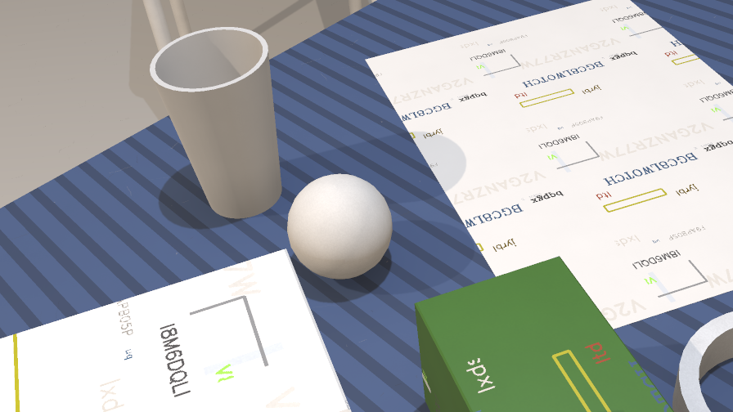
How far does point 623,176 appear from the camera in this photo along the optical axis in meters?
0.515

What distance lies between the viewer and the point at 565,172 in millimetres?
524

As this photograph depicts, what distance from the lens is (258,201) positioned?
0.520m

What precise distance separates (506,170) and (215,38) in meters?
0.191

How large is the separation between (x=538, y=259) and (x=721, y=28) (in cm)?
27.1

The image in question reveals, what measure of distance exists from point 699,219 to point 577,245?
0.070 metres

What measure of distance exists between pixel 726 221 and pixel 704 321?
0.076 m

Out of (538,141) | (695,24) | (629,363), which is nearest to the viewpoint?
(629,363)

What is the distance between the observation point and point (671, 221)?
0.483 meters

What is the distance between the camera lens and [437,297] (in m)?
0.366

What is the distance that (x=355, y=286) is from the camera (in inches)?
18.62

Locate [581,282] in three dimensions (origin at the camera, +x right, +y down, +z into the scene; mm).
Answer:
(113, 40, 457)

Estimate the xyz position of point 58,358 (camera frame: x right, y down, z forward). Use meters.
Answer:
(-0.084, 0.042, 0.237)

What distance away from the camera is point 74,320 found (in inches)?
9.73

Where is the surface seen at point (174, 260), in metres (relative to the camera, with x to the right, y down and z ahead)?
(-0.112, 0.032, 0.505)

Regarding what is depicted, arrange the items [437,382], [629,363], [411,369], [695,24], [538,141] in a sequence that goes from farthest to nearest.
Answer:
1. [695,24]
2. [538,141]
3. [411,369]
4. [437,382]
5. [629,363]

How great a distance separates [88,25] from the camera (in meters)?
2.189

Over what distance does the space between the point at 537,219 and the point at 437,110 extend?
12.6cm

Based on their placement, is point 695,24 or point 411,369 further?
point 695,24

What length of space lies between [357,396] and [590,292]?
0.438ft

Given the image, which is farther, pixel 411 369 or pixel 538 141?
pixel 538 141

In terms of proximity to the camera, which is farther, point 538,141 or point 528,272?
point 538,141

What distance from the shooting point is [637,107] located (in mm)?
564
